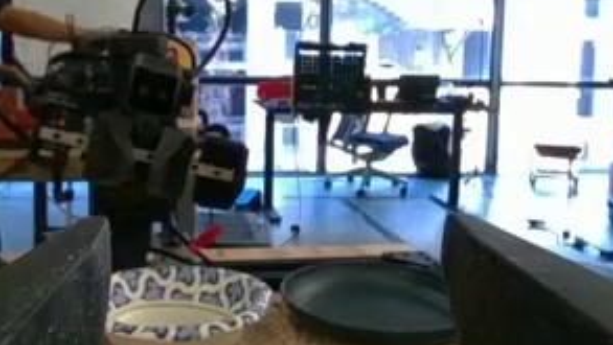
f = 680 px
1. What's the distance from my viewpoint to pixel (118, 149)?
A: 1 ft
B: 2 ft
B
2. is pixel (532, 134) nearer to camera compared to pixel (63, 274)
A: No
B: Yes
A
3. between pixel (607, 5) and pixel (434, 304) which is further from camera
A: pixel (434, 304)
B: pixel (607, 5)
B
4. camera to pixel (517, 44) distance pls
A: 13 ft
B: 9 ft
A
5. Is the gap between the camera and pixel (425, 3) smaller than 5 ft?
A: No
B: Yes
A
